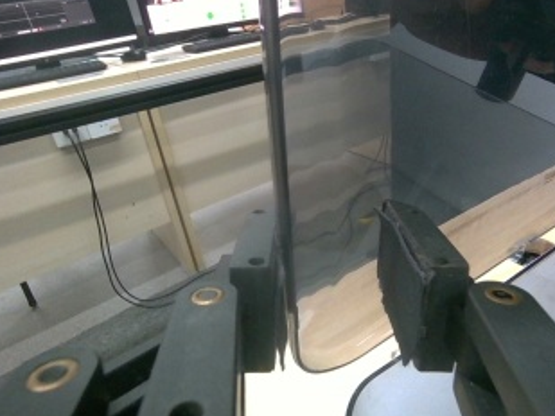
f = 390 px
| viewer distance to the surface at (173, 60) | 1.21 m |
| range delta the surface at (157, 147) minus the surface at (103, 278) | -0.30 m |
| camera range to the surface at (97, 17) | 1.30 m |
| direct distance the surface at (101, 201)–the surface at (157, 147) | 0.23 m |
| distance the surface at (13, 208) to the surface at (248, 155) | 0.73 m |
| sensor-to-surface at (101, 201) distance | 1.18 m |
